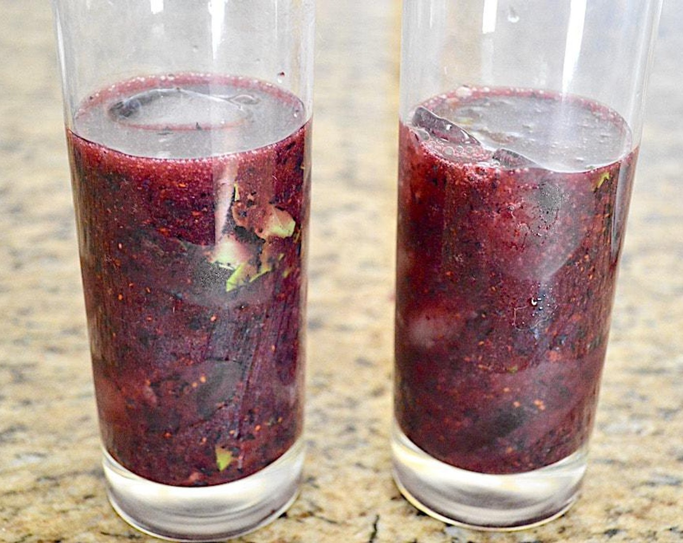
I need the length of the purple drink @ <194, 272>. 105 mm
How wide is the purple drink @ <194, 272> from the gripper's point of view? 56 mm
How far off is the glass base @ <485, 489> from whoever took this picture? 476 mm
how big is the glass base @ <485, 489> lengthwise 50 mm
What is the real-world size of the clear ice cube @ <182, 108> at its longest? 37 mm
Q: distance between the glass base @ <485, 489> and the clear ice cube @ <182, 108>? 134 mm
